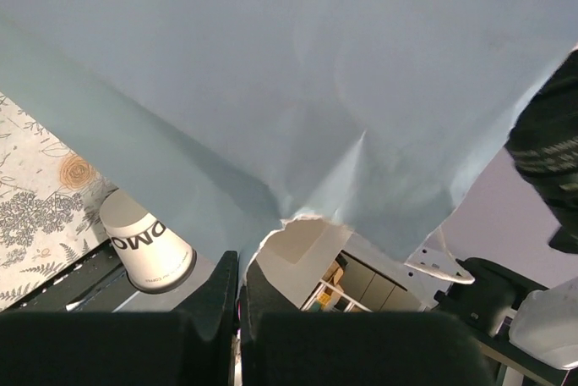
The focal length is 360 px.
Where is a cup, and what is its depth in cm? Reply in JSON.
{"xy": [157, 256], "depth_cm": 39.6}
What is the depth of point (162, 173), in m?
0.159
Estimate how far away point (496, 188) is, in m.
0.655
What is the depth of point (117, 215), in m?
0.372
